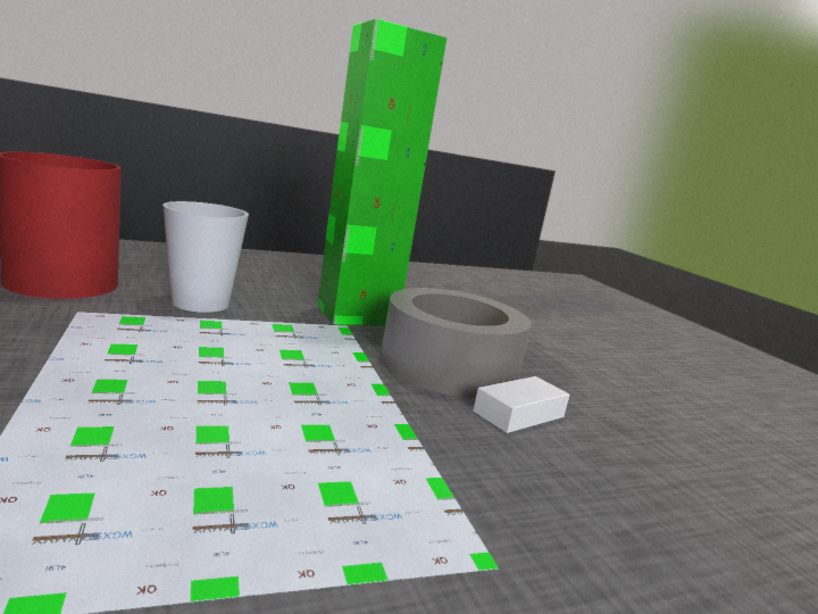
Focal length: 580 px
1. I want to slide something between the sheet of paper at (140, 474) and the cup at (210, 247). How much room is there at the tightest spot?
0.016 m
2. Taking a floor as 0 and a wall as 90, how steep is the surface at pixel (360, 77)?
89°
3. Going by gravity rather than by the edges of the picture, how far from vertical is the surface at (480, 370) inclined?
0°
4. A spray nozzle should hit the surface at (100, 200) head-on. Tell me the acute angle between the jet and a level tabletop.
0°
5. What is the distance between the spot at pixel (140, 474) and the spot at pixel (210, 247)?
0.236 m
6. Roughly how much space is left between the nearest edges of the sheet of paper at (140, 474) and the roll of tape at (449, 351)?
0.010 m
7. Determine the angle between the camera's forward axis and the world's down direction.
74°
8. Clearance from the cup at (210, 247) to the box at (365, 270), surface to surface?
0.072 m
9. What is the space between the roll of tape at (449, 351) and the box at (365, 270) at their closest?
0.035 m
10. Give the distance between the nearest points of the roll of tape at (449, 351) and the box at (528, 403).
0.012 m
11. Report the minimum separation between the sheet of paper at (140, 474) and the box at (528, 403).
0.051 m
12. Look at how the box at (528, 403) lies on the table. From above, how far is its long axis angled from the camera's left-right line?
38°
